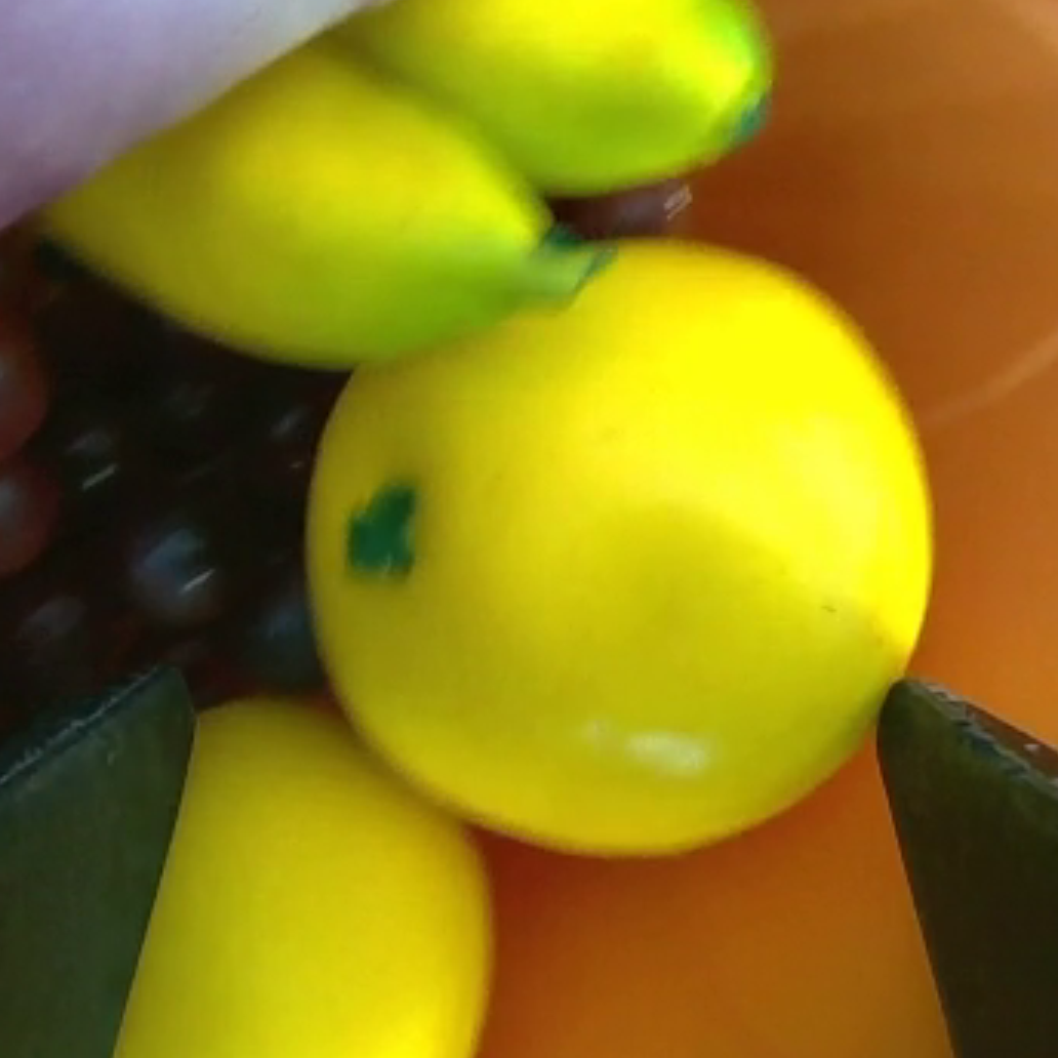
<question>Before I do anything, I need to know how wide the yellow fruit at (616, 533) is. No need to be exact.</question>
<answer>0.07m</answer>
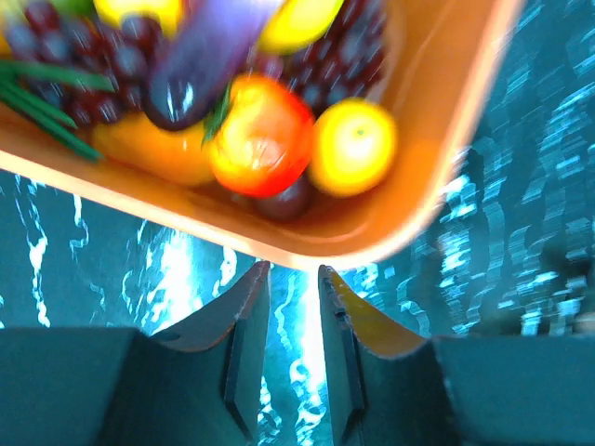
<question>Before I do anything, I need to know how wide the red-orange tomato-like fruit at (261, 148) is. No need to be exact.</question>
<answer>0.06m</answer>
